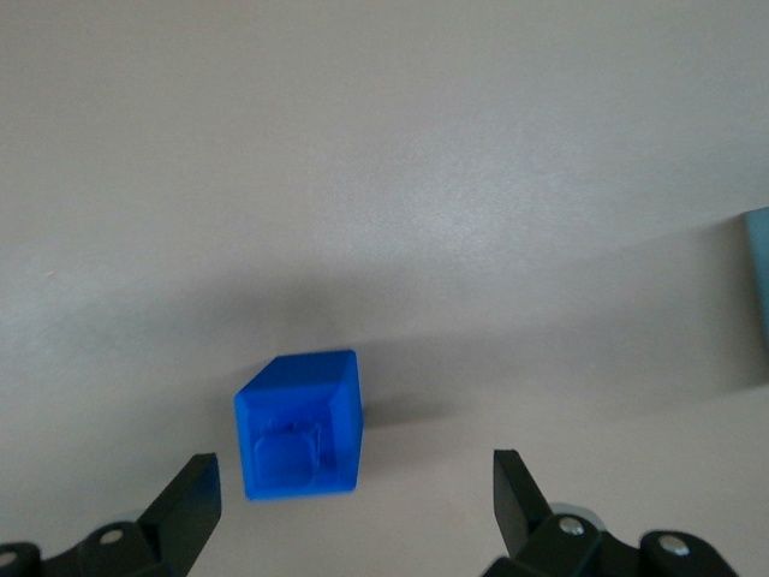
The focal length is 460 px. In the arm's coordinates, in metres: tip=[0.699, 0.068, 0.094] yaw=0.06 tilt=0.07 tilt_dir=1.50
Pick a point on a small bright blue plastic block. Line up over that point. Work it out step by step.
Small bright blue plastic block: pixel (300, 411)
Going straight down, the gripper lands at: (371, 375)
Gap right in the image ≈ -0.026 m
Gap up in the image ≈ 0.003 m
Image right, in the arm's axes = (cos(yaw), sin(yaw)) = (cos(0.06), sin(0.06)) = (0.998, 0.060)
Image up, in the arm's axes = (-sin(yaw), cos(yaw)) = (-0.060, 0.998)
Move = gap right × image right + gap up × image up = -0.026 × (0.998, 0.060) + 0.003 × (-0.060, 0.998) = (-0.026, 0.001) m
Goal = tip + move = (0.699, 0.068) + (-0.026, 0.001) = (0.673, 0.069) m
Length of the move = √((-0.026)² + 0.001²) = 0.026 m
Already lined up (within 0.02 m)? 0.026 ≥ 0.02, so no
